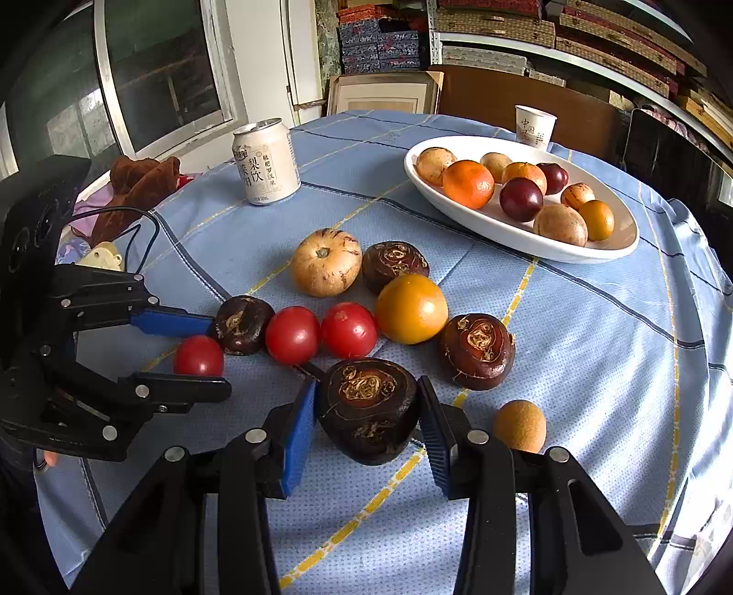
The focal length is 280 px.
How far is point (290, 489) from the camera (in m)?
0.068
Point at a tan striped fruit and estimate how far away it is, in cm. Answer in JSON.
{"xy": [326, 262], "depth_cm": 16.6}
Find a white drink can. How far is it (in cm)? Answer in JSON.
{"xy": [265, 160], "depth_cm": 24.1}
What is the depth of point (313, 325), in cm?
14.5
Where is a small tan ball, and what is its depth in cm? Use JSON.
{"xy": [520, 425], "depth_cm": 10.0}
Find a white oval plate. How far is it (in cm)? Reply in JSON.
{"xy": [503, 228], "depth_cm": 16.6}
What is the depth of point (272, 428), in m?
0.084
